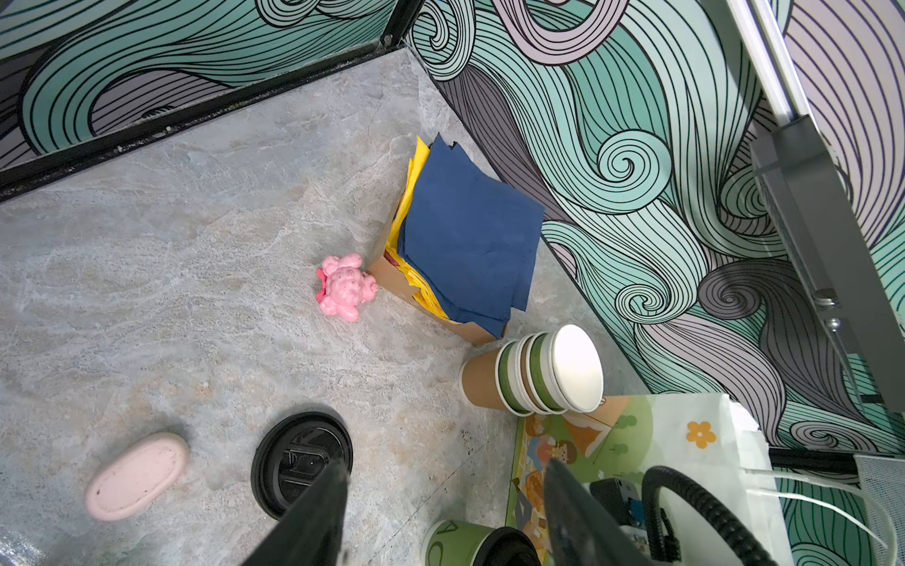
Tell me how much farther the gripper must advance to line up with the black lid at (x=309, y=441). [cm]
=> Moving straight along its axis, the tool tip reaches the level of the black lid at (x=309, y=441) after 14.9 centimeters.
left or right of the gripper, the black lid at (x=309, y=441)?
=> With respect to the fingers, the black lid at (x=309, y=441) is located on the left.
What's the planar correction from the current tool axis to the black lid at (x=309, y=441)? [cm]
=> The sideways and vertical offset from the gripper's axis to the black lid at (x=309, y=441) is 12.6 centimeters left and 16.5 centimeters down.
